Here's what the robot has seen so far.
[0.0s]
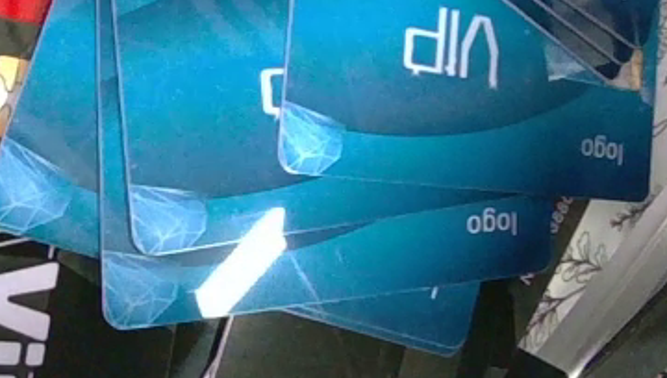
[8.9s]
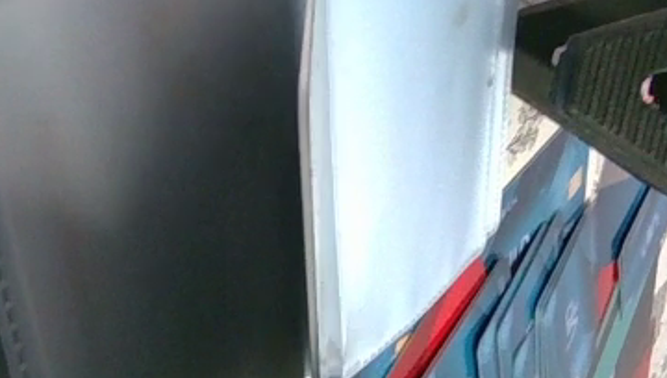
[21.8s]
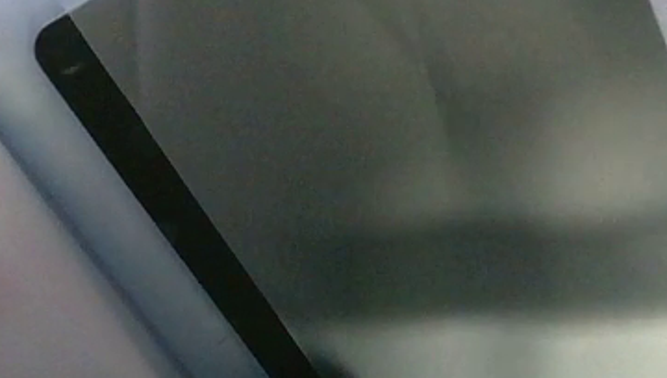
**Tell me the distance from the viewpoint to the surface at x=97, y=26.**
Approximately 7.4 cm

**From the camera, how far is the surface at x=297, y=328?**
Approximately 9.1 cm

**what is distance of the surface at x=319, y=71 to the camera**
Approximately 7.8 cm

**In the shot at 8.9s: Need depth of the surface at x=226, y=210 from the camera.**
Approximately 11.4 cm

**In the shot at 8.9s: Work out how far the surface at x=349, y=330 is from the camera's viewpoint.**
Approximately 15.3 cm

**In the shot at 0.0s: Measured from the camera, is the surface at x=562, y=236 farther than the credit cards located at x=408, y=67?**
Yes

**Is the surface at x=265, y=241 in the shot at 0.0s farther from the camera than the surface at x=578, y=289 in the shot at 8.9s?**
No

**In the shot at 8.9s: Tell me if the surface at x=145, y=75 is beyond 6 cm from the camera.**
Yes

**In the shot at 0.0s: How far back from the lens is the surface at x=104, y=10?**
Approximately 10.9 cm

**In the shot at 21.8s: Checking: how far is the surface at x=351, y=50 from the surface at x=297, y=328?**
Approximately 3.2 cm

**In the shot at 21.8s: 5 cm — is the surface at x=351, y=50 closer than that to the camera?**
No

